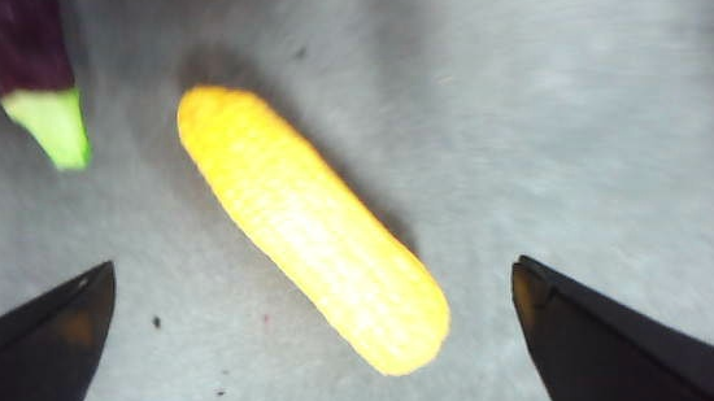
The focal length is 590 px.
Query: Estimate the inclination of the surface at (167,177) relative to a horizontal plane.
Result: 0°
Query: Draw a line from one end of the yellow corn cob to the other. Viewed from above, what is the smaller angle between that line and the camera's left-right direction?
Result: 47°
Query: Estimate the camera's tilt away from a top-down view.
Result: 19°
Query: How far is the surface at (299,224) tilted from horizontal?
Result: 9°
